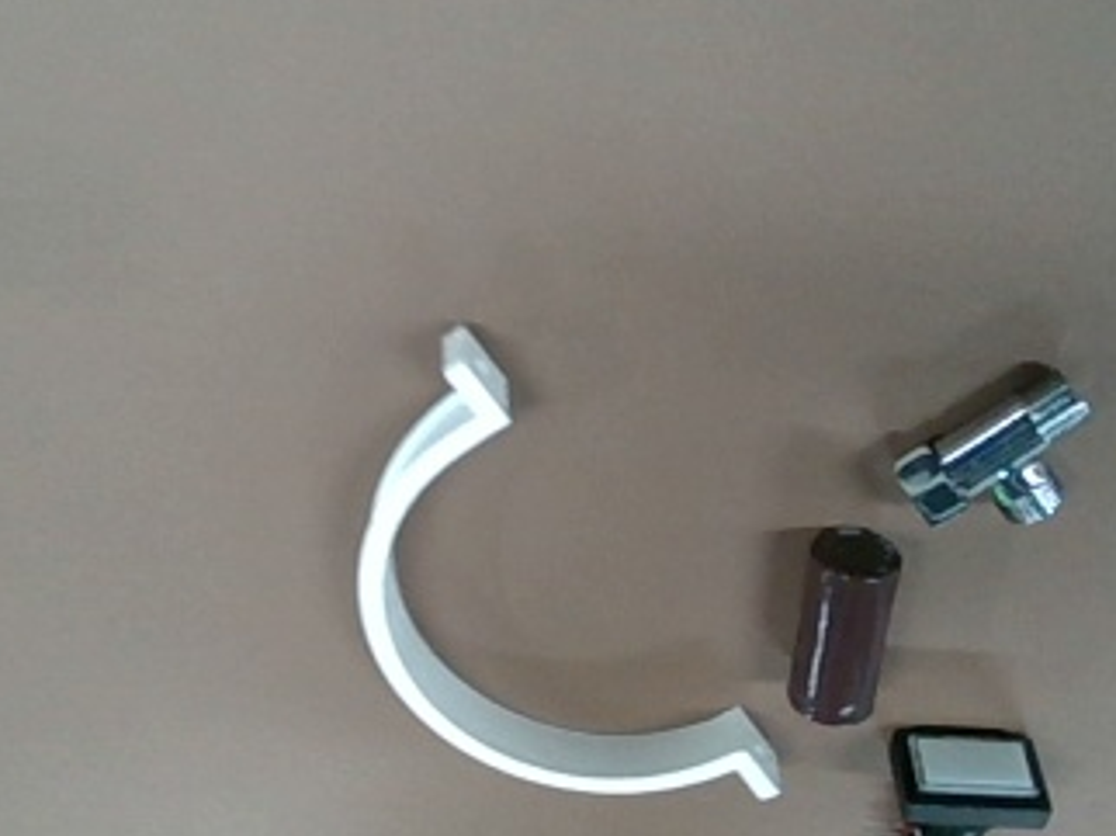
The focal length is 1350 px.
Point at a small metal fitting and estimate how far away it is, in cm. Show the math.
Pixel: (992, 449)
Opposite edges: (929, 521), (1085, 405)
Apparent span = sqrt((1085 - 929)**2 + (521 - 405)**2) = 194 px
True span ~ 5.7 cm
Depth = focal length * true span / apparent span = 1350 * 5.7 / 194 = 39.7 cm
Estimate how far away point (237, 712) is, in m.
0.50
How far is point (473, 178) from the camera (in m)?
0.39
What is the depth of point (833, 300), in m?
0.40
